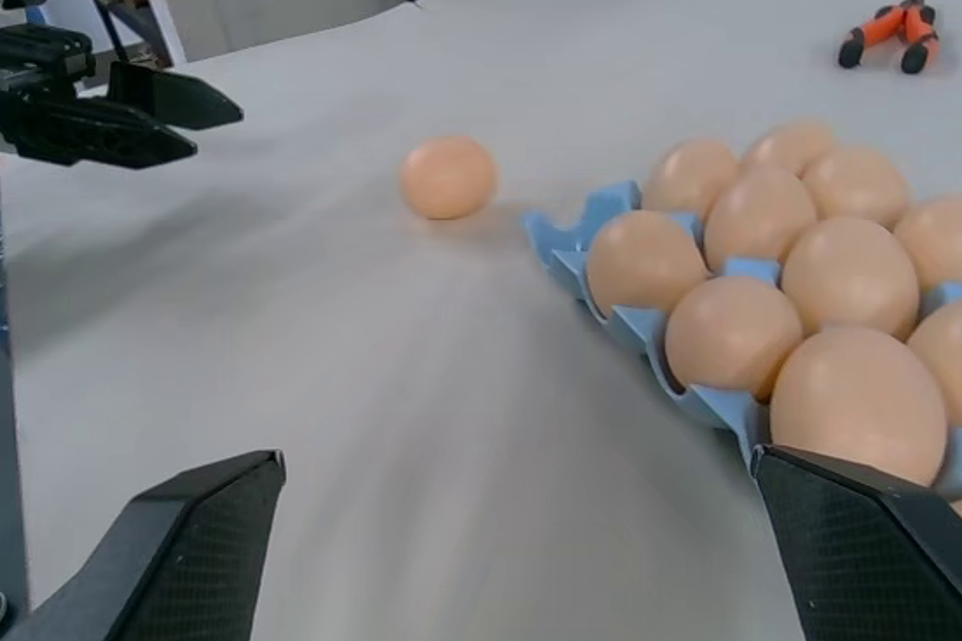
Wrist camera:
The width of the loose egg is 4.8 cm.
The distance from the camera to the loose egg is 33.5 cm.
